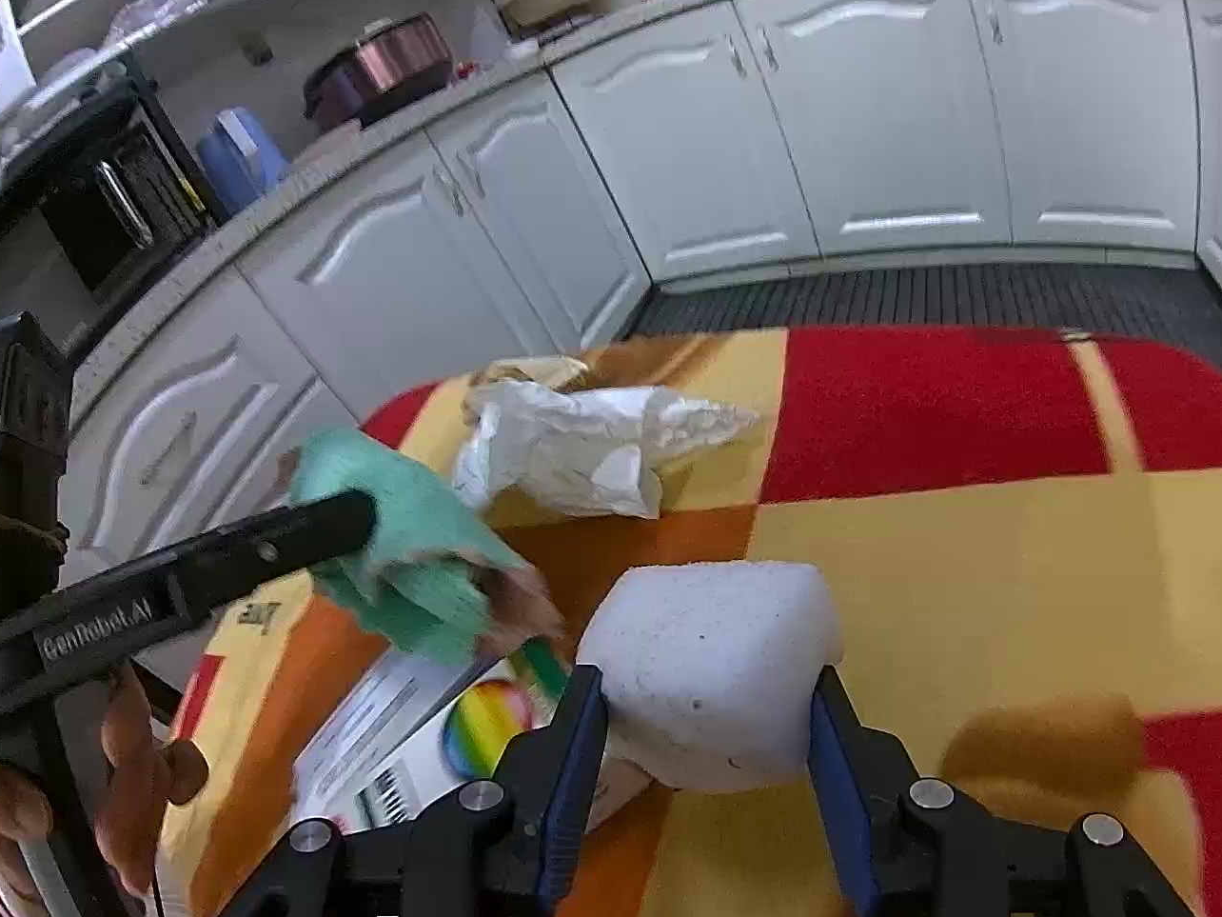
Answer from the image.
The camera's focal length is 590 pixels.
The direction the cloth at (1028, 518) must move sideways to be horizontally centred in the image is left.
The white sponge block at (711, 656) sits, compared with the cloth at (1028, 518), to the left in the photo.
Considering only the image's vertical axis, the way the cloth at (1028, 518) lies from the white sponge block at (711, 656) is up.
